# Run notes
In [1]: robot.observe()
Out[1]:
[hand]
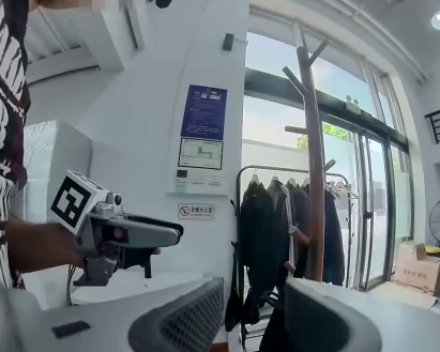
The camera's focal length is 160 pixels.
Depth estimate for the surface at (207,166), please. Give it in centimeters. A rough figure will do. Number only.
113
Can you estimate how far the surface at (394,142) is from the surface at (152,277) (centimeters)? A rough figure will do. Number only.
396
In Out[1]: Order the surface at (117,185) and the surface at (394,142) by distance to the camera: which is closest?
surface at (117,185)
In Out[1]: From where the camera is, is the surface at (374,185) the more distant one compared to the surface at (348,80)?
no
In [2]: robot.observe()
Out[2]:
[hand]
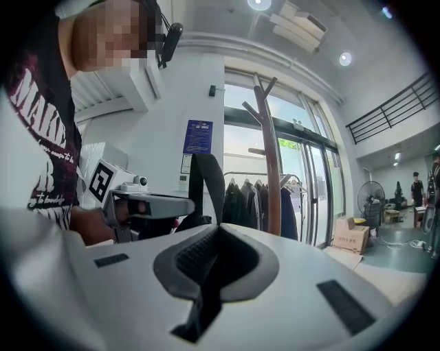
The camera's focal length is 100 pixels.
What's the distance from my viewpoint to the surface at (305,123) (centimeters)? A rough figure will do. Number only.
211
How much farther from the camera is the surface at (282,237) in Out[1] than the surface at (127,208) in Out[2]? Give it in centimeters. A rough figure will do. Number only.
68
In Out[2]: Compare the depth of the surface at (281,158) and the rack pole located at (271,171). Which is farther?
surface at (281,158)
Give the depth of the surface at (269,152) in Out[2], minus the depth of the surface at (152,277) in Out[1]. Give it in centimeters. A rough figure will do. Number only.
-61
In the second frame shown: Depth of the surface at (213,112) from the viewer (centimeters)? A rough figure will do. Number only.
122
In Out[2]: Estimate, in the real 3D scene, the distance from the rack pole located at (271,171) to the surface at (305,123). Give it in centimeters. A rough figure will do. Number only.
312
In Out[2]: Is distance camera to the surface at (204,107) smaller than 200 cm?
yes
